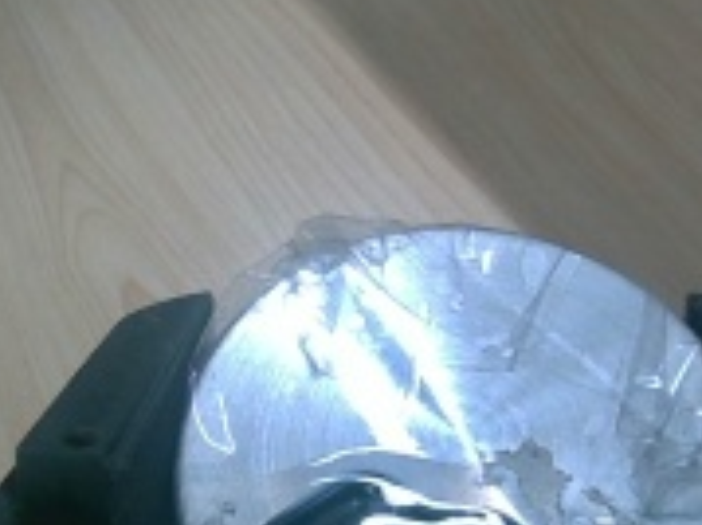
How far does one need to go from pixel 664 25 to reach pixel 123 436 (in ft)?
1.599

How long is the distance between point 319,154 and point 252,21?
0.134m

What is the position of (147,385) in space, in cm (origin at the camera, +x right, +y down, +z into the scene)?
(-1.9, 1.2, 7.9)

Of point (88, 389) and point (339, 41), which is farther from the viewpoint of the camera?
point (339, 41)

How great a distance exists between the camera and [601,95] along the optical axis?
0.450m

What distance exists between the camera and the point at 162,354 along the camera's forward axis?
8.5 cm

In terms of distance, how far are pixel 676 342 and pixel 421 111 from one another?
0.370 metres

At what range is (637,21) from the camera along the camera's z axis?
49.6 cm

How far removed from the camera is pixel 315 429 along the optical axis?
81 mm

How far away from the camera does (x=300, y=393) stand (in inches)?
3.28

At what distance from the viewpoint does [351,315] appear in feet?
0.288

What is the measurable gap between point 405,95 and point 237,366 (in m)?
0.385

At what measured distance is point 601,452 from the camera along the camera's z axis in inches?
3.11

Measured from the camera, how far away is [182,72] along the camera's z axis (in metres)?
0.483

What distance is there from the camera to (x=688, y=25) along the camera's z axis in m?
0.489

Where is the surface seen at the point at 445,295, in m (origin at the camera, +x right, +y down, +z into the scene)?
(0.010, 0.004, 0.089)

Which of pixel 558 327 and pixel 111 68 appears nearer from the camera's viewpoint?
pixel 558 327

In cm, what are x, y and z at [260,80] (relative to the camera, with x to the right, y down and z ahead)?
(-4.9, -9.9, 47.4)

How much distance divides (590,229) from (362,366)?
31.9 cm

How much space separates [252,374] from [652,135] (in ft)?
1.260

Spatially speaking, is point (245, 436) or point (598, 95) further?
point (598, 95)
